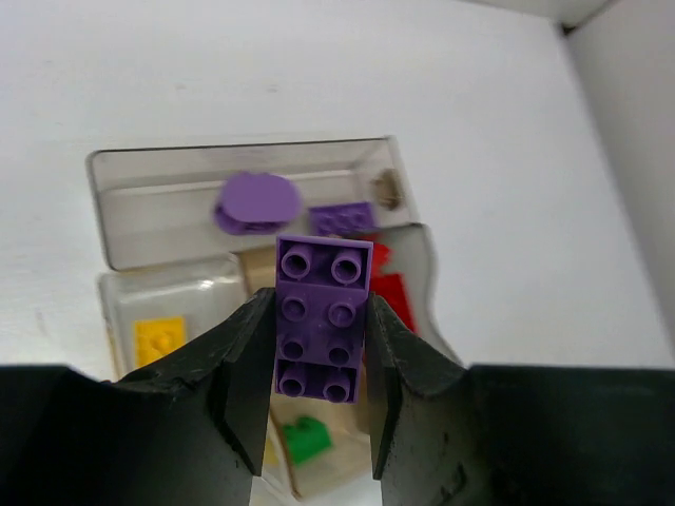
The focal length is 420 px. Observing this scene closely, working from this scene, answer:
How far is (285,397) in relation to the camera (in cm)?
31.9

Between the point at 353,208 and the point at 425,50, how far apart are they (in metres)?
0.261

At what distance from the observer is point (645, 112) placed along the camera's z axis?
2.016ft

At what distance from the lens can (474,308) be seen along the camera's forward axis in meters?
0.433

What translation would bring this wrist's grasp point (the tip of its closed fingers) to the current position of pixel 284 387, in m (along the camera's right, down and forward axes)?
(-0.013, 0.030, -0.003)

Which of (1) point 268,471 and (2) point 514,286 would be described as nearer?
(1) point 268,471

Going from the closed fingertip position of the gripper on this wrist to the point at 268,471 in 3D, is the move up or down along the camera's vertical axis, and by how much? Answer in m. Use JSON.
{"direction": "down", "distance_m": 0.126}

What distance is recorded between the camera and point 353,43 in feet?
1.452

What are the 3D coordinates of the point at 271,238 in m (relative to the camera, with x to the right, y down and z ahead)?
(-0.055, -0.015, 0.347)

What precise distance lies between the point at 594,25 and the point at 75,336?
0.817 metres

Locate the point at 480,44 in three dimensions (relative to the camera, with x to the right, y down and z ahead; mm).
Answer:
(191, -283, 548)

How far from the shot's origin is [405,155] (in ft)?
1.439

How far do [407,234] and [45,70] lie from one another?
0.979 ft

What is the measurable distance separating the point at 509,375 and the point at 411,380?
40mm

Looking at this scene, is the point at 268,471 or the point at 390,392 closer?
the point at 390,392

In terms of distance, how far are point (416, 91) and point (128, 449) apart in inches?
19.02

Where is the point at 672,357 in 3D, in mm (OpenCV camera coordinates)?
(478, 144, 585)

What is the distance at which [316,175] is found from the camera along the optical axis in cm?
38.2

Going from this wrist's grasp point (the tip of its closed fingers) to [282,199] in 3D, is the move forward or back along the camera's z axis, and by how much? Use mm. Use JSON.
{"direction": "forward", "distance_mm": 172}

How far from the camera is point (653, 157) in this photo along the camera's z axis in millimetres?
616

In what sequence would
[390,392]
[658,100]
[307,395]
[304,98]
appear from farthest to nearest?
[658,100] → [304,98] → [307,395] → [390,392]

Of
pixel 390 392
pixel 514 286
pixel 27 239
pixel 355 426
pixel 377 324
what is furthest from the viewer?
pixel 514 286

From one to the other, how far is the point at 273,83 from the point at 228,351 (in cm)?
34.7

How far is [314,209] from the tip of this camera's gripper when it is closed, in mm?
203

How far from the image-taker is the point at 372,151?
0.365 meters

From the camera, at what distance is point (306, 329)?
14.0 cm

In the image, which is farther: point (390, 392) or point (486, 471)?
point (390, 392)
